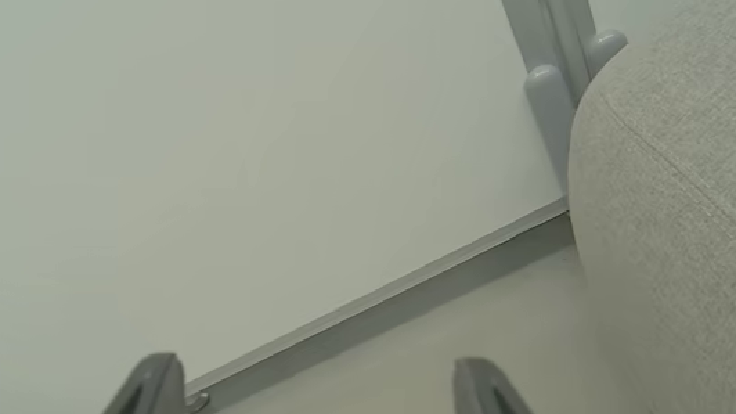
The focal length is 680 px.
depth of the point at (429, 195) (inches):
31.5
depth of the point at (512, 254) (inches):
35.6
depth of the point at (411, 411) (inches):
29.7
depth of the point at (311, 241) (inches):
31.7
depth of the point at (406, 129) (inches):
30.0
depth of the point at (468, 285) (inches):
35.3
